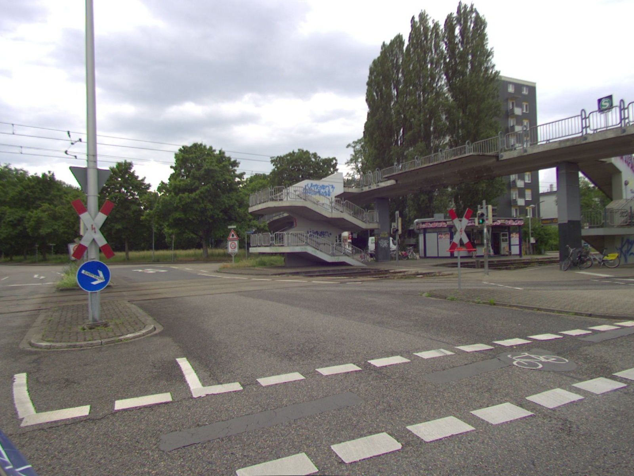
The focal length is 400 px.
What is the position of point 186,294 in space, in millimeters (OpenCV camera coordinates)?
(-4714, 1993, 14113)

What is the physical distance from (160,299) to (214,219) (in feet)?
109

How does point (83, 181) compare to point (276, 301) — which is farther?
point (276, 301)

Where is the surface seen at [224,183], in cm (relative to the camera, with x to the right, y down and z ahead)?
(-1086, -618, 4567)

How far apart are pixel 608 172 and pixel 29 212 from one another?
241 feet

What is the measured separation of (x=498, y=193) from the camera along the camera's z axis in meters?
55.3

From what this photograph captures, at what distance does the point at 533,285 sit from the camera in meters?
13.2

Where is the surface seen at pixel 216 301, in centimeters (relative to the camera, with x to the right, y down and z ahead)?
(-289, 177, 1121)

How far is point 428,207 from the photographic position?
5733 cm

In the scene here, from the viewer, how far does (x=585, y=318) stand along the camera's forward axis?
7.24 m

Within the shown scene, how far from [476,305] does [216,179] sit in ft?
120

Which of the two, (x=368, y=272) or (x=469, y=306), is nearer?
(x=469, y=306)

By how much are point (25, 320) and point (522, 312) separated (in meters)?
10.9

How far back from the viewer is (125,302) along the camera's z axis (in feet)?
37.6

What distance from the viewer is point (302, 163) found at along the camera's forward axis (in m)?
54.9

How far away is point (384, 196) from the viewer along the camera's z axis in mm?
30805

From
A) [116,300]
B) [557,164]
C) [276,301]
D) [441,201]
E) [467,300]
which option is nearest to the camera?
[467,300]

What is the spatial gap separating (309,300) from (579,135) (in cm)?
1455

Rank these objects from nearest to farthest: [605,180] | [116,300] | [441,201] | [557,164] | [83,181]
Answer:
[83,181] < [116,300] < [557,164] < [605,180] < [441,201]

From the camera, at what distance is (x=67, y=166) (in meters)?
8.14

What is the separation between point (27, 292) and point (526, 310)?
18.3 meters

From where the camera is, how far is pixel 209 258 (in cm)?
4791

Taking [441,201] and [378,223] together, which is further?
[441,201]
